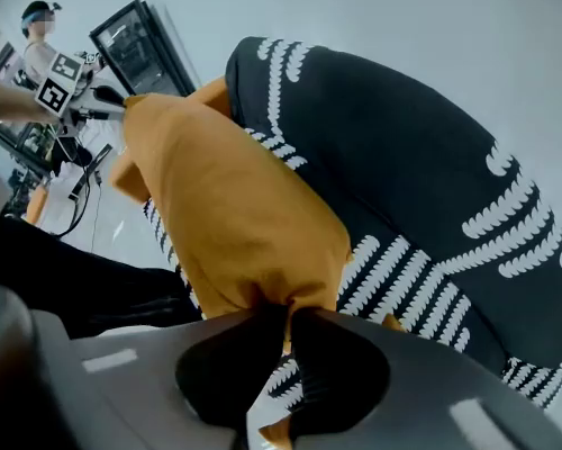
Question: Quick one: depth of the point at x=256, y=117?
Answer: 554 mm

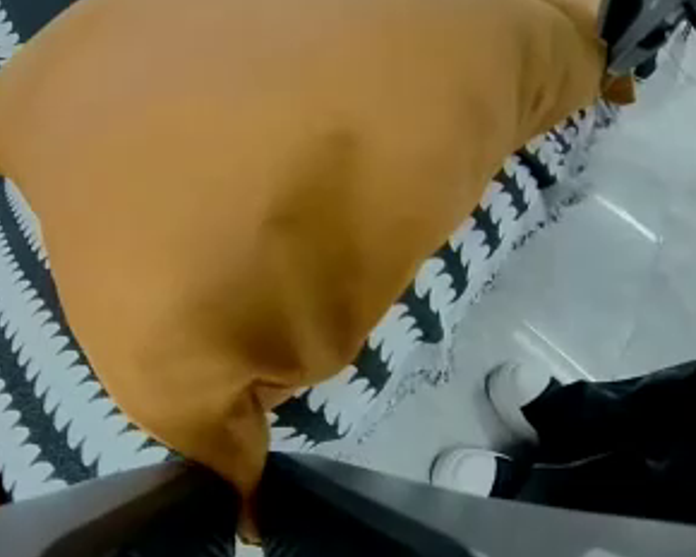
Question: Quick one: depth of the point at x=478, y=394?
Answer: 635 mm

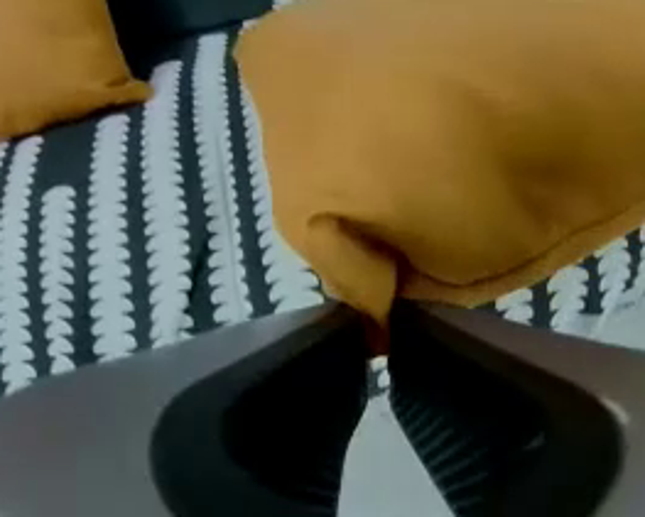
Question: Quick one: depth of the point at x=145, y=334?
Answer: 344 mm

